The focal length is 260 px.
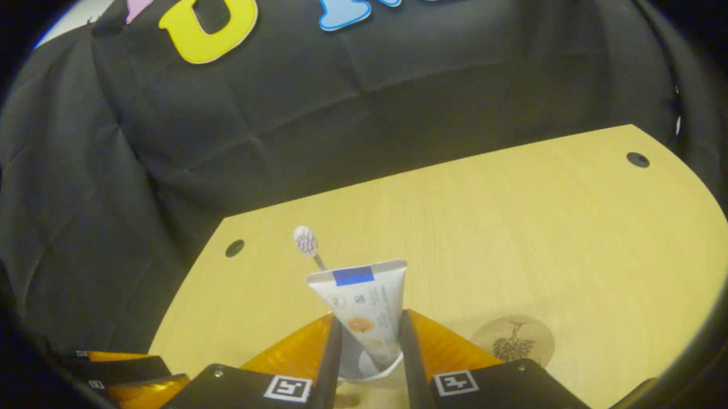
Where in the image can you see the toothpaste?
[363,308]

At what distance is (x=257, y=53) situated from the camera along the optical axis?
1.497ft

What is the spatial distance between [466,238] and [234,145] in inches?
23.25

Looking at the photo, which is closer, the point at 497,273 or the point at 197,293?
the point at 497,273

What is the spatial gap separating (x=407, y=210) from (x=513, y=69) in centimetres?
38.0

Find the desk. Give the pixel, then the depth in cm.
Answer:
(569, 244), 22.9 cm

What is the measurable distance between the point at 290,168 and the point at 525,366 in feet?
2.08

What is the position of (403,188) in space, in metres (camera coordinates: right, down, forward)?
(0.073, -0.034, 0.474)

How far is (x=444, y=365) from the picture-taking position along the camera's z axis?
7.7cm

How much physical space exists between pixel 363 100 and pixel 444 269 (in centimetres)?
40.2

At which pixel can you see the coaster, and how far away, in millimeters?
(514, 339), 171 millimeters

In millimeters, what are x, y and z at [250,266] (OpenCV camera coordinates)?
(-206, 126, 429)

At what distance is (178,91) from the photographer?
0.51 meters

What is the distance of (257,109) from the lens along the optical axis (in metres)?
0.54

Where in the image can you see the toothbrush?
[308, 244]

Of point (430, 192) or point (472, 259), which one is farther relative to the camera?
point (430, 192)

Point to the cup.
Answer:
[363, 371]

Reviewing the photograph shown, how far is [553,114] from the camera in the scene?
1.348ft

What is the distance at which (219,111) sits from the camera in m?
0.55

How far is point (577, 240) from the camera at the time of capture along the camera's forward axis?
0.23 meters

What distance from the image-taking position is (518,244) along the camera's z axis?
26.5cm

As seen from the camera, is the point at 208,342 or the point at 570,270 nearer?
the point at 570,270
